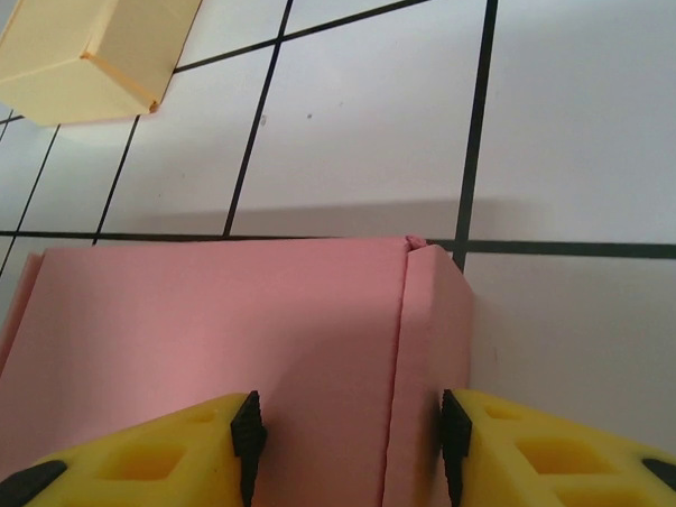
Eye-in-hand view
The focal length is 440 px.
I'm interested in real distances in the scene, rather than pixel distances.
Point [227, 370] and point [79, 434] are 0.056 m apart.
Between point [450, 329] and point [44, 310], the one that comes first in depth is point [450, 329].
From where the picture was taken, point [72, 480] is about 0.060 m away.
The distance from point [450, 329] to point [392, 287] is 0.019 m.
